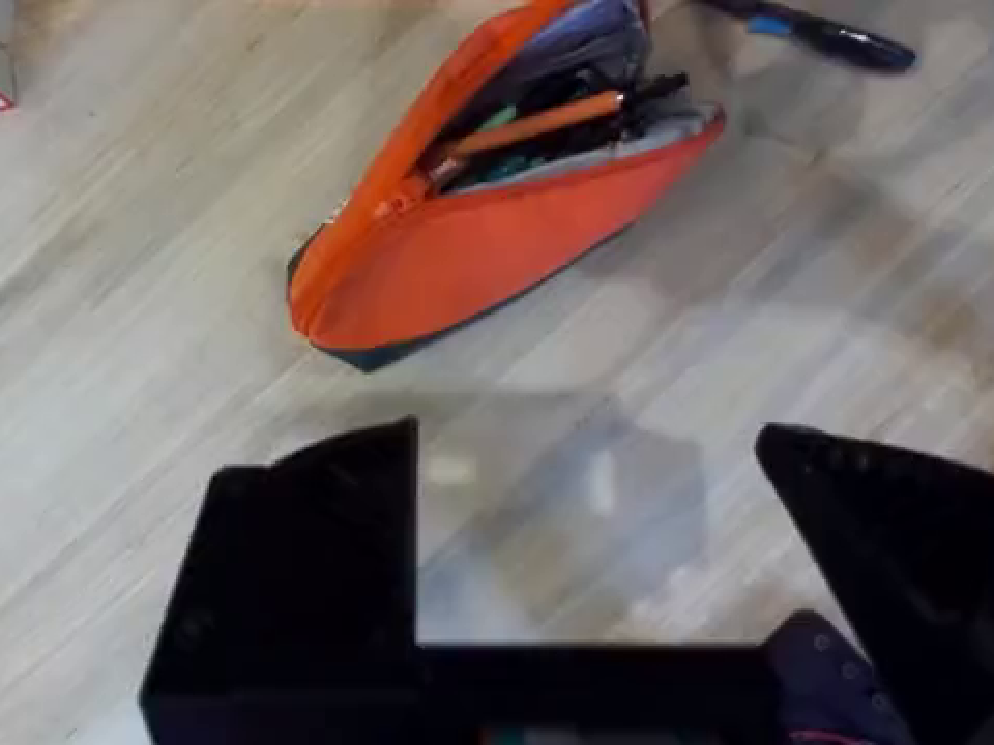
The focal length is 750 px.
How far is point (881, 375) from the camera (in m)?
0.41
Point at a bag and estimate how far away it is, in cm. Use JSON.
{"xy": [485, 218], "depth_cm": 34.0}
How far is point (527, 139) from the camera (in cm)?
38.2
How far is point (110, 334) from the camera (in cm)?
42.0
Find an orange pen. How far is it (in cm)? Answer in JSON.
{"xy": [539, 121], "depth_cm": 37.7}
